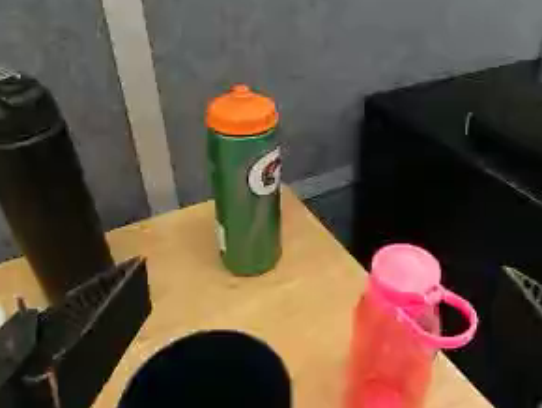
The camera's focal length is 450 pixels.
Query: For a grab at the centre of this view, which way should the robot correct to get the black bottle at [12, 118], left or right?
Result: Left.
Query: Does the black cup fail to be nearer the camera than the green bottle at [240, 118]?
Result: No.
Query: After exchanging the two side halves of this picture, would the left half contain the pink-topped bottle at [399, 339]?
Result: Yes.
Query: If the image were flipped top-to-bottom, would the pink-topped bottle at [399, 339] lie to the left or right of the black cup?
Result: Right.
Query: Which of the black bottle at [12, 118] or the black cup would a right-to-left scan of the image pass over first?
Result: The black cup.
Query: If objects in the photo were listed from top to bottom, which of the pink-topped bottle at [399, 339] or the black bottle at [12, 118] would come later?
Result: The pink-topped bottle.
